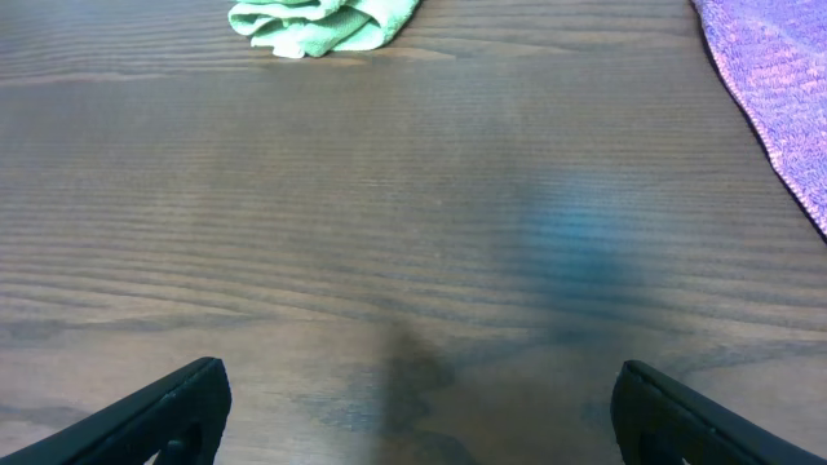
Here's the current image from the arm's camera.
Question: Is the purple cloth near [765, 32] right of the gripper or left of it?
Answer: The answer is right.

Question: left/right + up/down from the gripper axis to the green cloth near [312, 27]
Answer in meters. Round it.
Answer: It's 0.07 m left and 0.07 m up.

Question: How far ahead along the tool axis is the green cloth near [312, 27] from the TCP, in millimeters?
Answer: Approximately 245 mm.

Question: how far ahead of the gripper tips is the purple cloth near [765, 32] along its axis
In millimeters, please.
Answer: The purple cloth near [765, 32]: 204 mm.

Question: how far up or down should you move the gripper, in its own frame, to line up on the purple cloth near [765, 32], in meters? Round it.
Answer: It's 0.07 m up.

